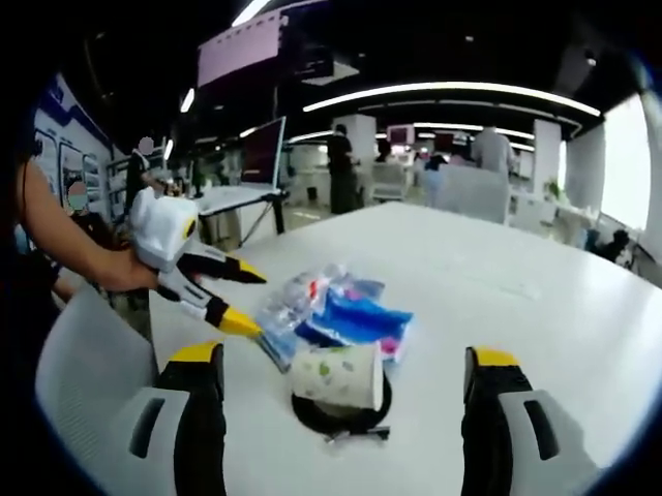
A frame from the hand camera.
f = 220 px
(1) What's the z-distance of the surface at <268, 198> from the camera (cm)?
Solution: Around 63.0cm
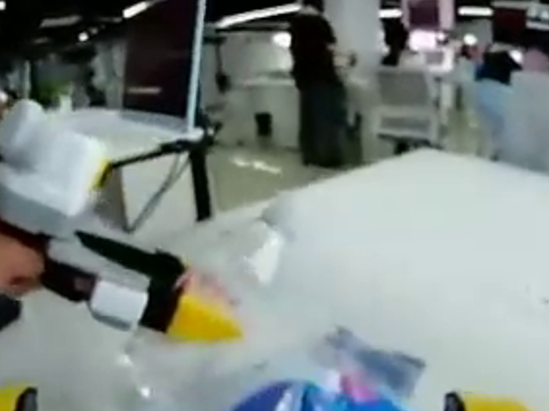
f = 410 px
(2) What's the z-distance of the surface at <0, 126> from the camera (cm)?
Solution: Around 20.7cm
